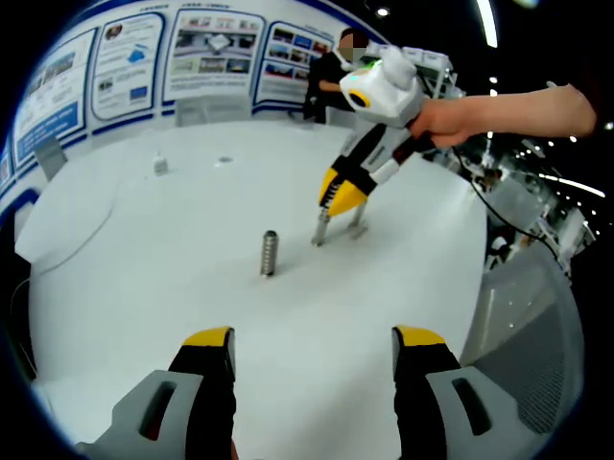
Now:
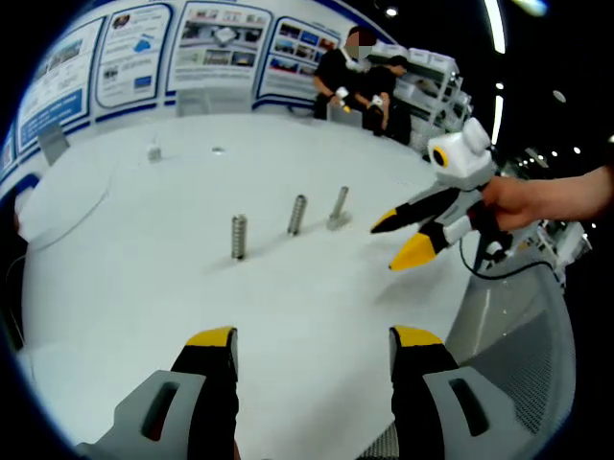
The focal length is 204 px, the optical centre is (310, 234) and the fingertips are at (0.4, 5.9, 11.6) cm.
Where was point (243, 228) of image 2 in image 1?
[274, 245]
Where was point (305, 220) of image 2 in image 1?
[328, 230]
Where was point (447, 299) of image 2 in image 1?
[460, 299]
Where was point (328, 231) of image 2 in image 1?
[351, 240]
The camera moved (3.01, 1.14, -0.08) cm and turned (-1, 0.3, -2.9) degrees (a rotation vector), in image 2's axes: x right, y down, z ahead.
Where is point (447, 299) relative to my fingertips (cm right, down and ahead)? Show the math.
Same point in image 1: (460, 299)
Lens distortion: too large to triangulate
Depth ~ 24.8 cm
Right of the camera ~ 20.9 cm
Down from the camera ~ 9.9 cm
From the fingertips = (right, down, depth) - fingertips = (20.9, 9.9, 24.8) - (0.4, 5.9, 11.6) = (20.5, 4.0, 13.2) cm
Between the fingers? no
